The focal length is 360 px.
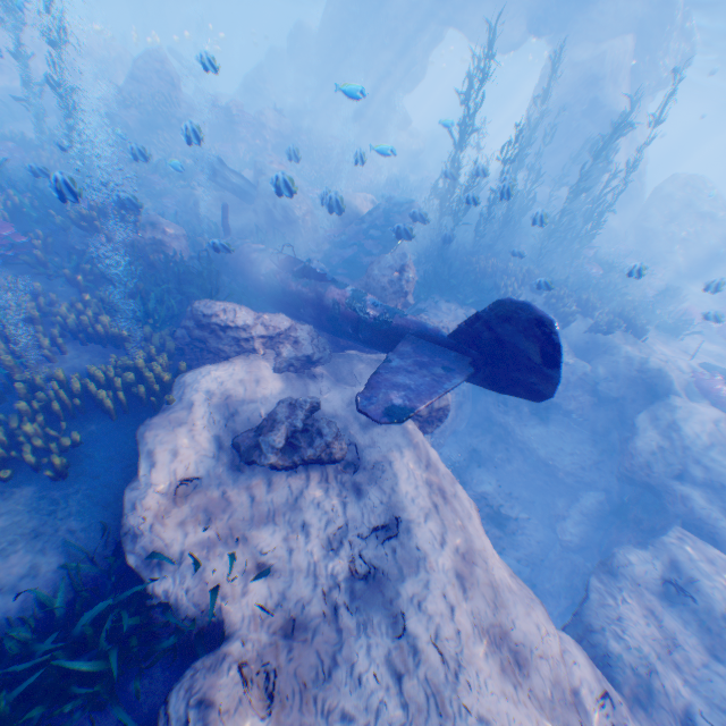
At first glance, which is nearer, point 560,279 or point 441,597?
point 441,597

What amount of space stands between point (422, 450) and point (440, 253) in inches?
362

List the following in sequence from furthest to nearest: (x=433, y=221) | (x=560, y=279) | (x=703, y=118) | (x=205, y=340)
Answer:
1. (x=703, y=118)
2. (x=433, y=221)
3. (x=560, y=279)
4. (x=205, y=340)

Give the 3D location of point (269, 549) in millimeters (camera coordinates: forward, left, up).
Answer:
(5176, 1334, -2661)

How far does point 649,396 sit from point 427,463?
1032 centimetres

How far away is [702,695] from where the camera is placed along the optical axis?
19.9 feet

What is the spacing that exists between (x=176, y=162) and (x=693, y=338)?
22496mm

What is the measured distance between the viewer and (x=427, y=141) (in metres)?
40.6

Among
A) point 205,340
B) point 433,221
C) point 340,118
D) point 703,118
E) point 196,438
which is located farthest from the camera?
point 703,118

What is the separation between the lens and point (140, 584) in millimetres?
4340

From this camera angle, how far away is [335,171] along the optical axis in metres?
21.9

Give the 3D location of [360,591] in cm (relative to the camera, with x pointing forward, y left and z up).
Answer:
(487, 4, -306)

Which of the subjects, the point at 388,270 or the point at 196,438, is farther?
the point at 388,270

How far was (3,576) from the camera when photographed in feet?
15.0

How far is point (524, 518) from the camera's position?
45.2 ft

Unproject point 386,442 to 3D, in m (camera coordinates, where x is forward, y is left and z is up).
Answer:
(6.55, -0.42, -1.44)

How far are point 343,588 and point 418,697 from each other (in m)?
1.43

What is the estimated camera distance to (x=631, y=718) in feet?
17.9

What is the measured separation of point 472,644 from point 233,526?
139 inches

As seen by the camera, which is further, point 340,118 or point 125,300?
point 340,118

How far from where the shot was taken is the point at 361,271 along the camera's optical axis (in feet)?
38.5

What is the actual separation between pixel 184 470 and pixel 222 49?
7083 cm

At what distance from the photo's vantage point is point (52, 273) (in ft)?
29.5
